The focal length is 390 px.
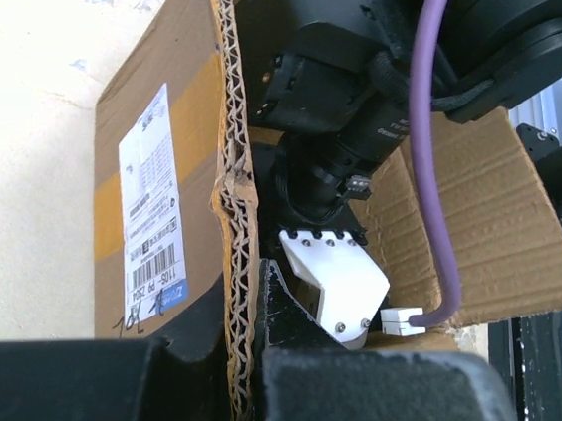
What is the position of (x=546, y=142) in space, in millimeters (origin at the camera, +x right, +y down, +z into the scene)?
(399, -102, 580)

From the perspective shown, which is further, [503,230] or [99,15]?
[99,15]

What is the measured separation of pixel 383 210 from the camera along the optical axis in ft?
1.004

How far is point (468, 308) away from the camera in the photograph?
241 millimetres

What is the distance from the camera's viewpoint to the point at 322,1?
0.150 meters

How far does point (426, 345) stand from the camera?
0.239 metres

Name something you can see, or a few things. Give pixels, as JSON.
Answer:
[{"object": "express box", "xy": [165, 61]}, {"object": "white shipping label", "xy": [153, 199]}]

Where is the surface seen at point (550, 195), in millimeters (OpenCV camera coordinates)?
(362, -20, 520)

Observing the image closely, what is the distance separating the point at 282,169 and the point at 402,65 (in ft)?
0.327

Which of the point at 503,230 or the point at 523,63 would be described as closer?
the point at 523,63

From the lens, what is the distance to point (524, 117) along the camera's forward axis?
1.987ft

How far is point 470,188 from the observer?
252 millimetres

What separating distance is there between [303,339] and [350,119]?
0.140 metres

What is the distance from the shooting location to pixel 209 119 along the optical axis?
16.7 centimetres

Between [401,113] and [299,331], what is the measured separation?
0.148 metres

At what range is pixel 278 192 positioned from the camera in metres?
0.242

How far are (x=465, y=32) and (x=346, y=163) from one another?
0.295 feet

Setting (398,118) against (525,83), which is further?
(398,118)
